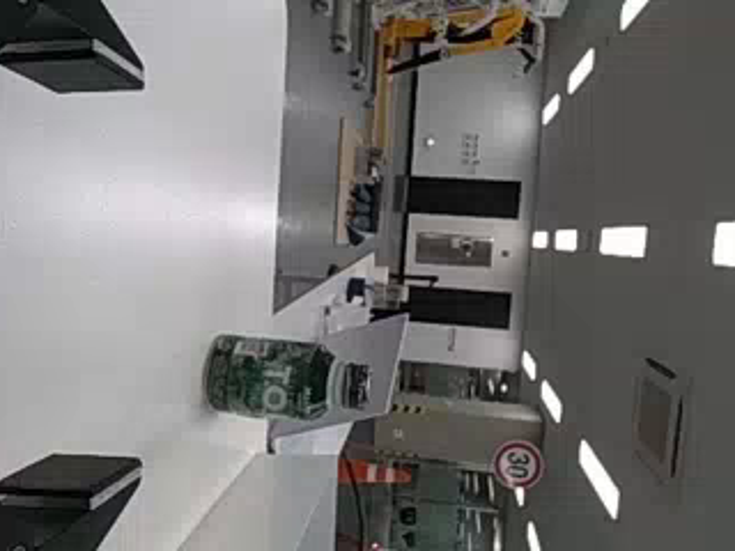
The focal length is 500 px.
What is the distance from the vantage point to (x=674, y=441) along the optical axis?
352.1cm

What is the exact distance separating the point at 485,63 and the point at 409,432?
655.8 cm

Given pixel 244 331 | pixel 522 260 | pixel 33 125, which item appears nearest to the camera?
pixel 33 125

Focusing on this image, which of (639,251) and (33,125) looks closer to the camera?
(33,125)

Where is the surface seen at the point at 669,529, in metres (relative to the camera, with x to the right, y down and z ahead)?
(2.182, 1.838, 3.492)

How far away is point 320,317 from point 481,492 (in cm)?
964.4

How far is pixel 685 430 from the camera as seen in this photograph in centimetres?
338.0

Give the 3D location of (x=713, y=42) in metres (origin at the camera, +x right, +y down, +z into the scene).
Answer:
(2.505, -1.693, 3.478)

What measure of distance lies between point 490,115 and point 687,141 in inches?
214.81

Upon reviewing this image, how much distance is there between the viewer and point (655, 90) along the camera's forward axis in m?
4.375

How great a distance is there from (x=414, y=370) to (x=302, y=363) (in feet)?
34.124

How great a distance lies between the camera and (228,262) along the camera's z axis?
0.443m

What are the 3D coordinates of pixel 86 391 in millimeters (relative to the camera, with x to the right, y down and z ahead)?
(-153, 63, 274)

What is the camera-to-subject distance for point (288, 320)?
3.303 feet

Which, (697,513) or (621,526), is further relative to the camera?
(621,526)

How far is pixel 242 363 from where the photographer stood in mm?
399

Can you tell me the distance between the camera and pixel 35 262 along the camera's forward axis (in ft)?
0.764

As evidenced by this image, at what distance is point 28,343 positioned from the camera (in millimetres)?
233

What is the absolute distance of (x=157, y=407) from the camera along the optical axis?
34.7cm

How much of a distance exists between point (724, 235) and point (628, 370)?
181.0cm

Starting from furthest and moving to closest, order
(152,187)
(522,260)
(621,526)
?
1. (522,260)
2. (621,526)
3. (152,187)

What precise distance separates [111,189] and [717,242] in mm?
3732

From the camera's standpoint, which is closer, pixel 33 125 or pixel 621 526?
pixel 33 125
